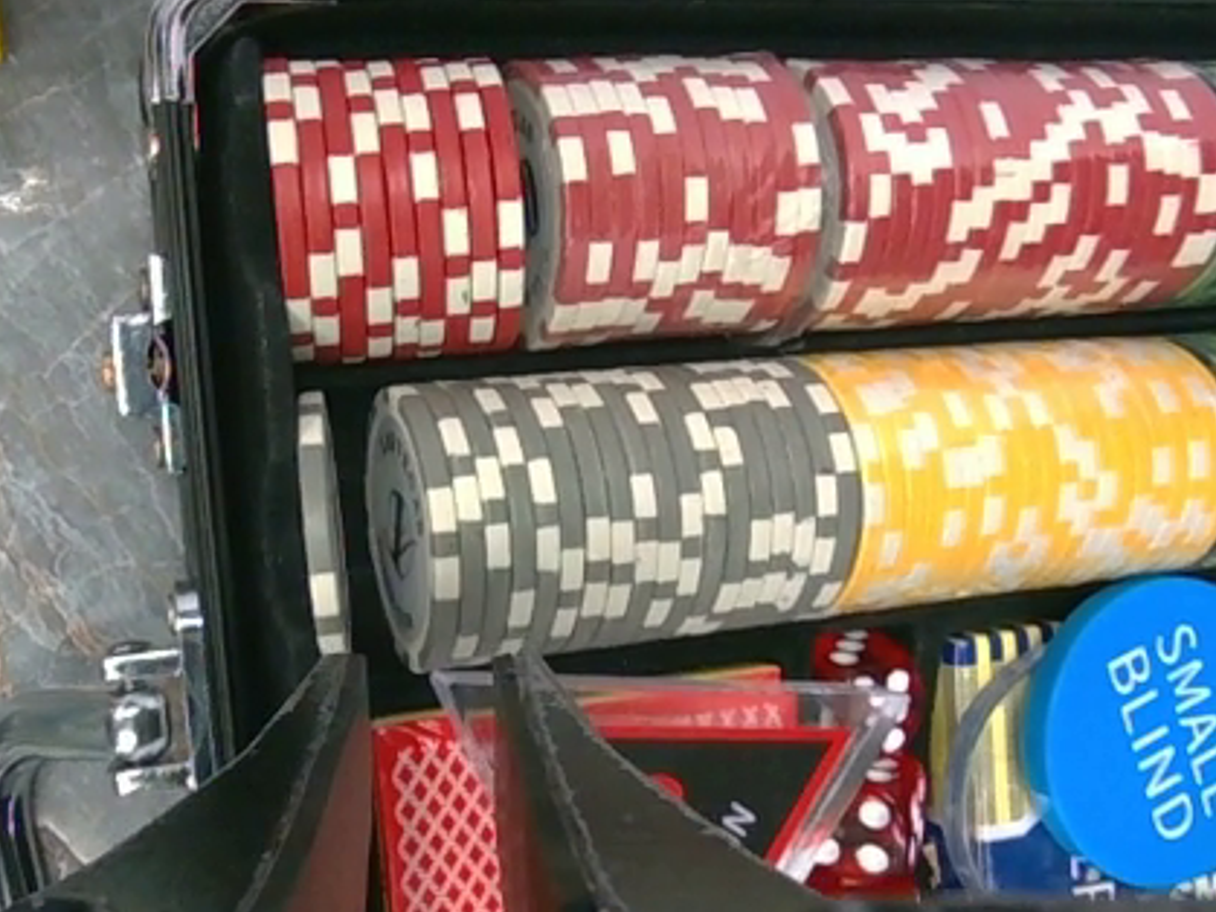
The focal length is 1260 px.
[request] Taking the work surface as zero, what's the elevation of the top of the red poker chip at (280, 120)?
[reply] 4.7 centimeters.
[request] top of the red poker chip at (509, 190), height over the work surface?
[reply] 4.8 centimeters.
